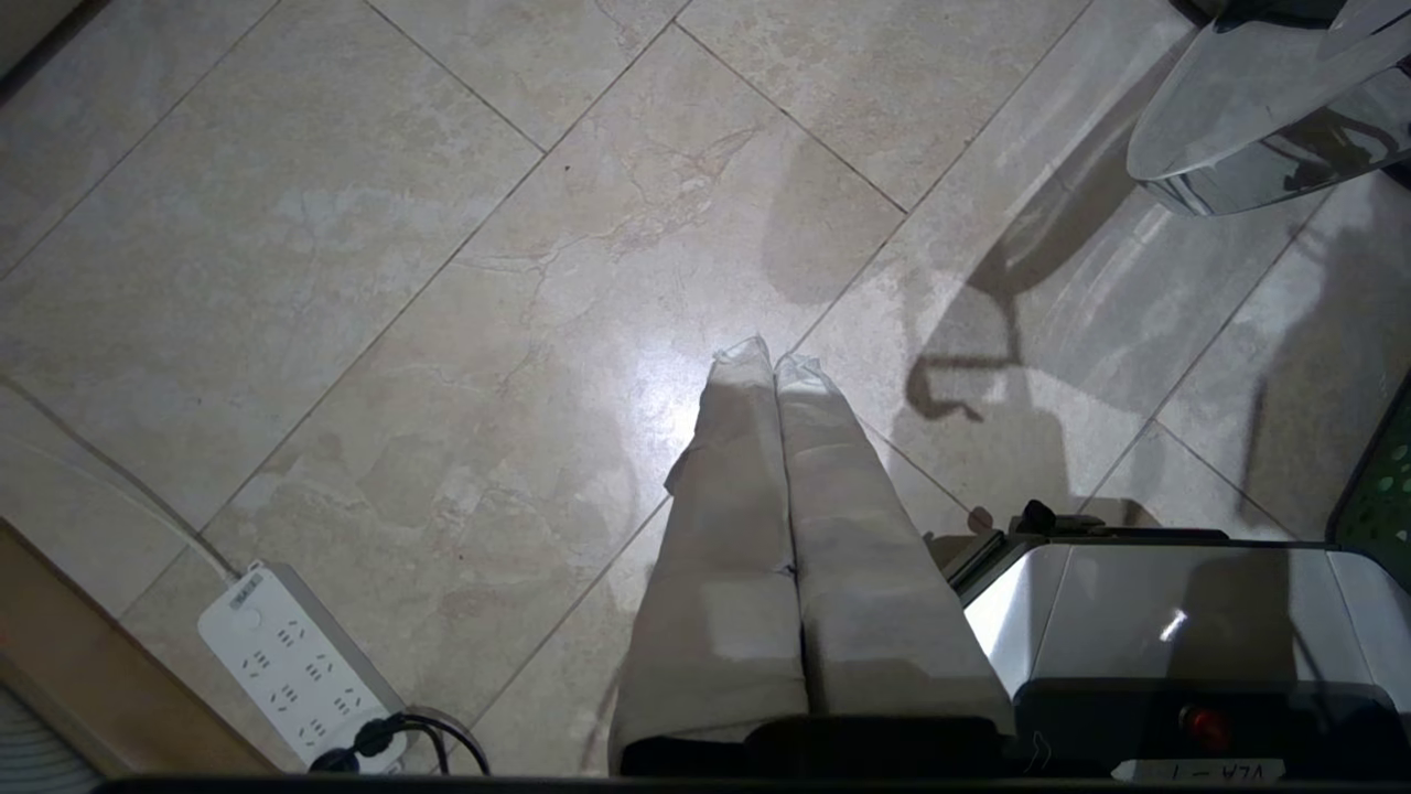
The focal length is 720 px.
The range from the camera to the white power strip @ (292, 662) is 699 millimetres.
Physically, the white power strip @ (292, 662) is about 190 millimetres in length.
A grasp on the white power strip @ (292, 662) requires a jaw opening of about 106 millimetres.
